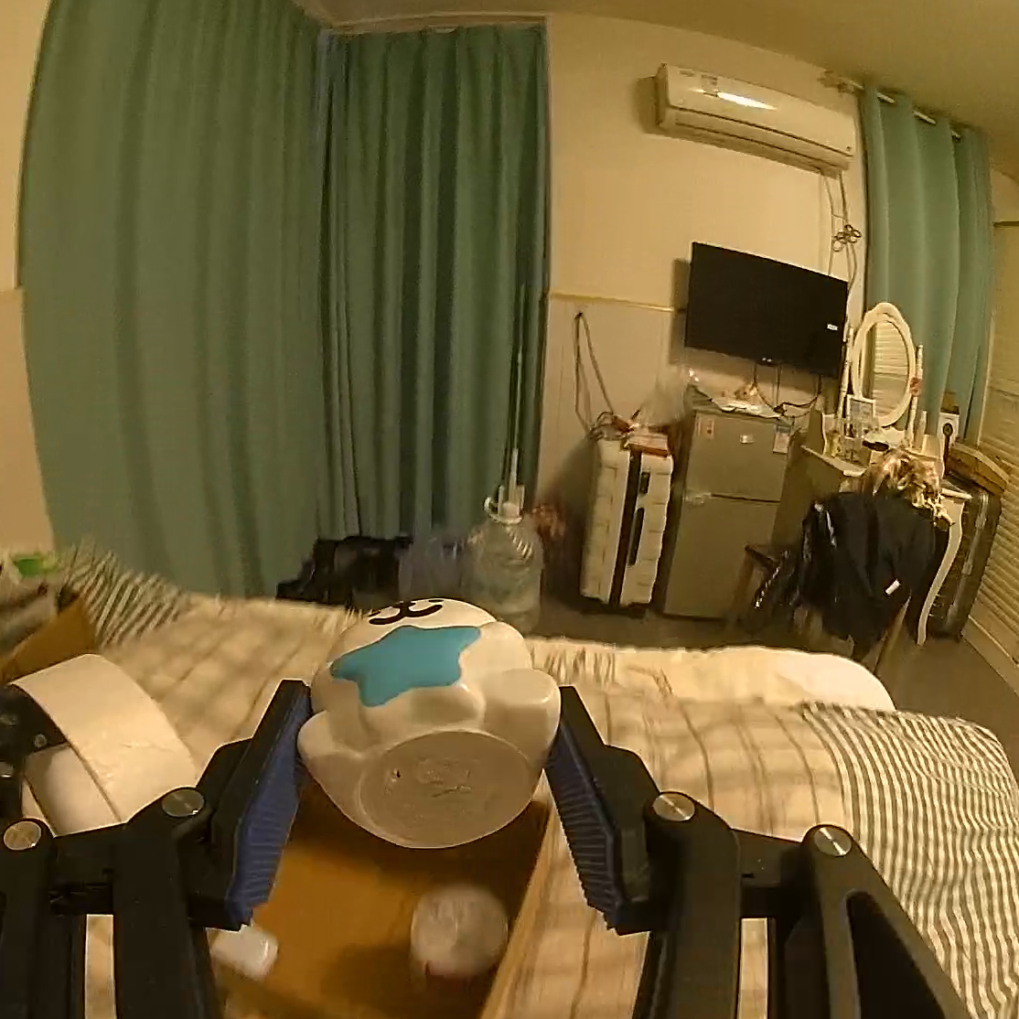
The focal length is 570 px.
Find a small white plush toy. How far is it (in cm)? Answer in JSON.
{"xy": [431, 730], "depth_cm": 9.5}
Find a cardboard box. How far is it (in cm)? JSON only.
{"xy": [345, 895], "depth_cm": 39.0}
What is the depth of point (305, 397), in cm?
220.1
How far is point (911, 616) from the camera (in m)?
1.755
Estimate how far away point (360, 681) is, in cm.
10.3
